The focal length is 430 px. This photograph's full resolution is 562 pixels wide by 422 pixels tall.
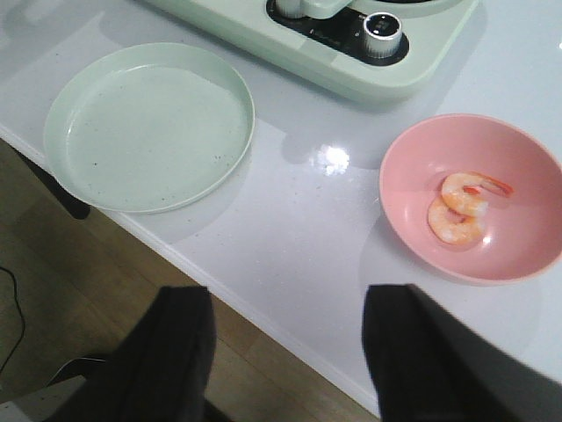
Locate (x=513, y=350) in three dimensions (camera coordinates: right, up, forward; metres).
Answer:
(0.169, -0.108, 0.314)

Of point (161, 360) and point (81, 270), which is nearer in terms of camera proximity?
point (161, 360)

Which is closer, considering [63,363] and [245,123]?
[245,123]

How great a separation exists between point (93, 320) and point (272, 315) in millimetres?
958

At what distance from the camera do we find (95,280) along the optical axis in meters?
1.181

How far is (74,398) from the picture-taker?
7.6 centimetres

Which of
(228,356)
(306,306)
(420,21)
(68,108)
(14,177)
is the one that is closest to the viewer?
(306,306)

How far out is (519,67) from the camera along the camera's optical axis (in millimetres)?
434

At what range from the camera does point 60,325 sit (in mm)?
1129

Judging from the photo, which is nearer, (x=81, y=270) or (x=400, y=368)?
(x=400, y=368)

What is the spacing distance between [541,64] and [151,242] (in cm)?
41.2

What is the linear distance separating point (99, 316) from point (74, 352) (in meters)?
0.099

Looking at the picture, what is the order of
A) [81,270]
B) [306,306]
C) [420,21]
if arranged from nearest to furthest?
[306,306] < [420,21] < [81,270]

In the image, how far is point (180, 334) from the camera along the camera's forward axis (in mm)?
96

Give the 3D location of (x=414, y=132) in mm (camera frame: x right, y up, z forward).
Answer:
(104, 52, 332)

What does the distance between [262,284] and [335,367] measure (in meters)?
0.081

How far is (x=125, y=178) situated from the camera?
378 millimetres

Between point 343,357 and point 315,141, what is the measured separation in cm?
18.9

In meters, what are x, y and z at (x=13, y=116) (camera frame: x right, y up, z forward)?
(-0.256, 0.081, 0.423)

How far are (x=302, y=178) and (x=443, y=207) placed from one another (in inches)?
4.67

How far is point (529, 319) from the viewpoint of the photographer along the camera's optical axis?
1.062 feet

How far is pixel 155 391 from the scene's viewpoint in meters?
0.079

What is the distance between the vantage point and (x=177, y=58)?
1.417ft
